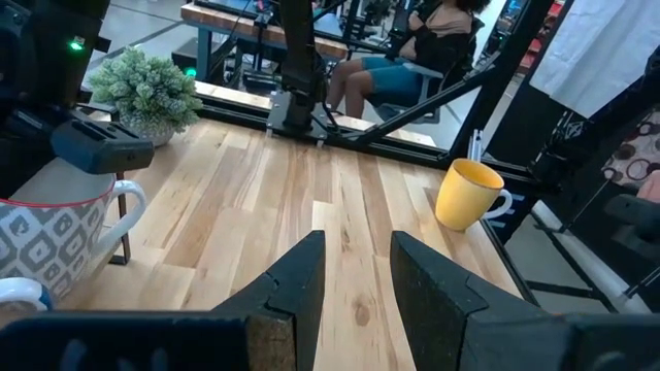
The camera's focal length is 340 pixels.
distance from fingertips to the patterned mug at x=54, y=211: 22.3 centimeters
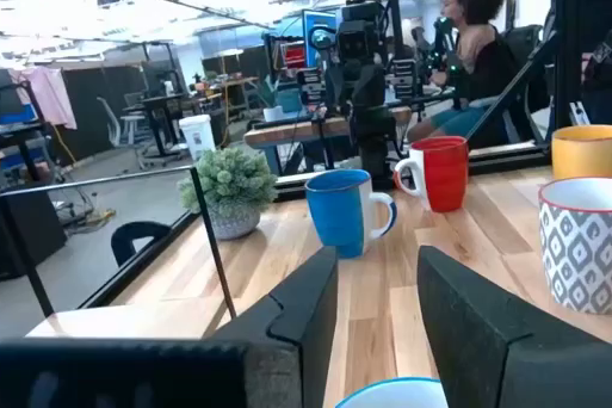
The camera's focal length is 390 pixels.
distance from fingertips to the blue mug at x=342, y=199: 36.1 centimeters
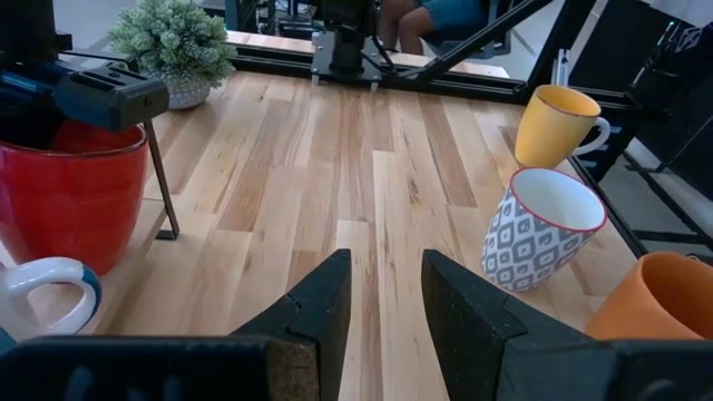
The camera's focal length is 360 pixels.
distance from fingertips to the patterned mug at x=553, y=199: 30.4 centimeters
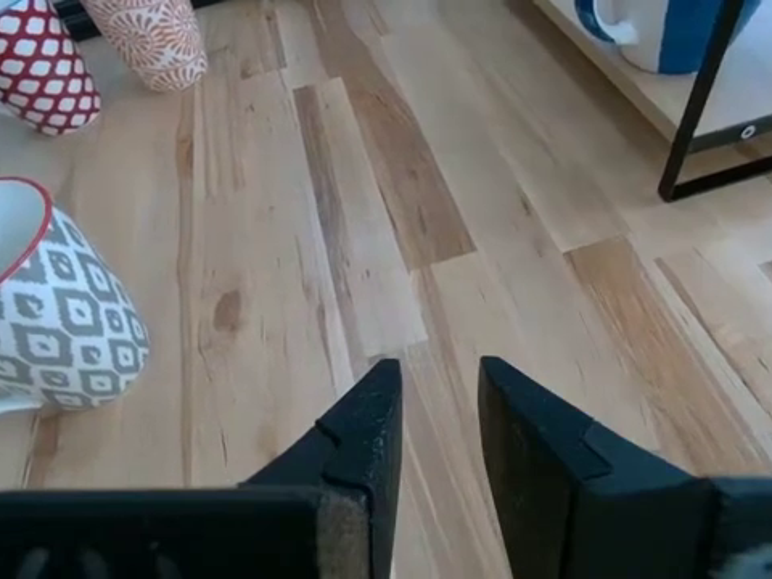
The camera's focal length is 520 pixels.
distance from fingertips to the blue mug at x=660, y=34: 27.3 centimeters
